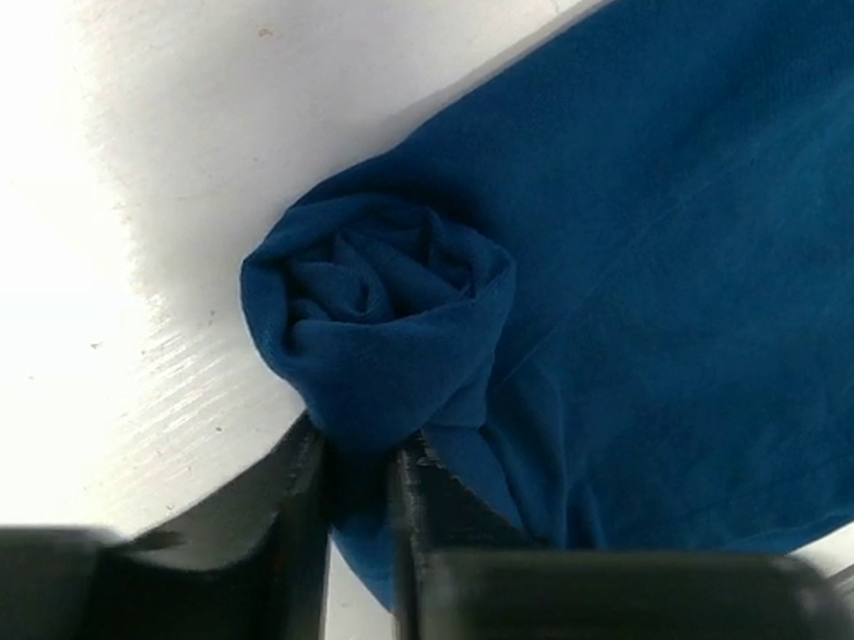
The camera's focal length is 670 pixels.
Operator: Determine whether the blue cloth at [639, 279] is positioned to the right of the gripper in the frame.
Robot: yes
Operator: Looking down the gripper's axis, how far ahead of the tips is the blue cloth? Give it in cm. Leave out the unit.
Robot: 4.7
